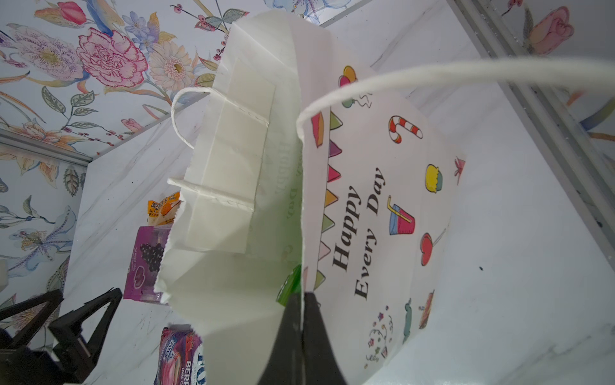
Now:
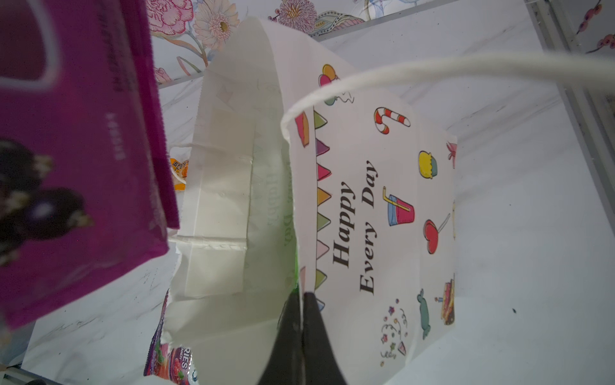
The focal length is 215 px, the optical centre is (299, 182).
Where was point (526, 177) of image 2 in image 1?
[467, 140]
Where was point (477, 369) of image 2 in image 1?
[459, 334]
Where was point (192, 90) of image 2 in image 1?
[162, 132]
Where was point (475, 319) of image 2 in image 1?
[448, 285]
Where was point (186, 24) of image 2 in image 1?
[143, 74]
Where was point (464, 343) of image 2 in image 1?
[442, 312]
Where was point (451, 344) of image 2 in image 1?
[431, 316]
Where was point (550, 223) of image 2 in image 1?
[496, 177]
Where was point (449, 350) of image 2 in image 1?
[430, 322]
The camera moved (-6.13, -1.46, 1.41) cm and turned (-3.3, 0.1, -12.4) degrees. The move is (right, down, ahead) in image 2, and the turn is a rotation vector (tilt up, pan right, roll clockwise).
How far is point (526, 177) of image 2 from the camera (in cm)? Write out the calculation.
In image 1: (467, 140)
Lens distortion: small
With the camera's turn undone = (467, 140) rotated by (3.3, -0.1, 12.4) degrees = (474, 165)
Shift in x = 474 − 526 = -52 px
Pixels from centre = 474 − 299 = 175 px
Depth = (focal length × move right − pixels from centre × move ahead) / shift = (215 × (-6.13) − 175 × 1.41) / (-52) = (-1317.95 − 246.75) / (-52) = -1564.7 / (-52) = 30.1 cm
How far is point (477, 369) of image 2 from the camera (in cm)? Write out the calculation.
In image 1: (459, 334)
Lens distortion: small, but non-square pixels can throw off triangulation
Depth ≈ 25.8 cm
